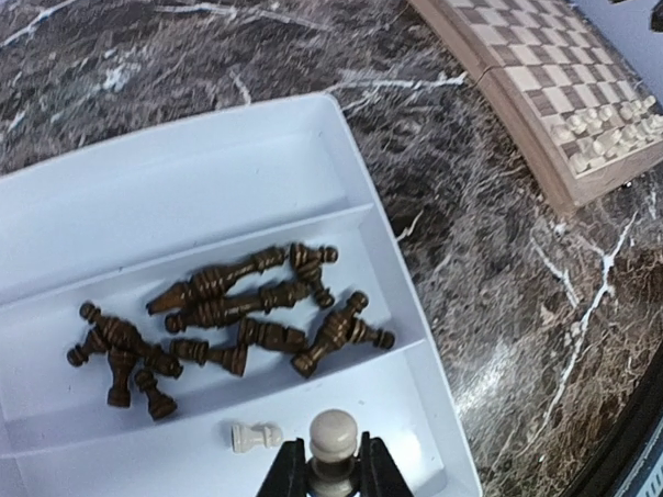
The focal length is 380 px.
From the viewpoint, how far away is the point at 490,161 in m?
0.284

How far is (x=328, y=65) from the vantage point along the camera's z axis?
285 millimetres

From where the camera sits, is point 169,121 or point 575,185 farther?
point 575,185

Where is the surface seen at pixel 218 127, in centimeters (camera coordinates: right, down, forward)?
(-7.0, -7.5, 22.0)

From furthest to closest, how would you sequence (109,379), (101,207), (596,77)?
(596,77) > (101,207) > (109,379)

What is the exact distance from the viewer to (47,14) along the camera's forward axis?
0.257 metres

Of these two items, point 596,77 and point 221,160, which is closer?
point 221,160

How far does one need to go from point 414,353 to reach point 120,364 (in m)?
0.164

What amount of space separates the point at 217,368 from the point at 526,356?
8.11 inches

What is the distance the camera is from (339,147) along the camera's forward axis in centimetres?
23.5

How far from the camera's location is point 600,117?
1.010 feet

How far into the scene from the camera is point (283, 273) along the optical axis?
0.219 m

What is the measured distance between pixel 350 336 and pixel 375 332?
0.016 m

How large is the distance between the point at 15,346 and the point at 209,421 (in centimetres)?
13.4

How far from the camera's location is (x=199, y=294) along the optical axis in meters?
0.193

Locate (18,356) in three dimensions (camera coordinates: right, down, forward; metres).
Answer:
(-0.193, 0.066, 0.169)

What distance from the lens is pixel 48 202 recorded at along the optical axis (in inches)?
7.99

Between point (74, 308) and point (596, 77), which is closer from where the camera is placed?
point (74, 308)

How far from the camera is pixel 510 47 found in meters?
0.311

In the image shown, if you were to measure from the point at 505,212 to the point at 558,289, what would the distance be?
0.075 metres

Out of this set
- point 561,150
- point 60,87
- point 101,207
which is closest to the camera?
point 101,207

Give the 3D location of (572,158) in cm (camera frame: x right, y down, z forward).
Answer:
(20.5, -7.7, 27.1)

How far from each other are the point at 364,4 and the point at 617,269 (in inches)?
13.91
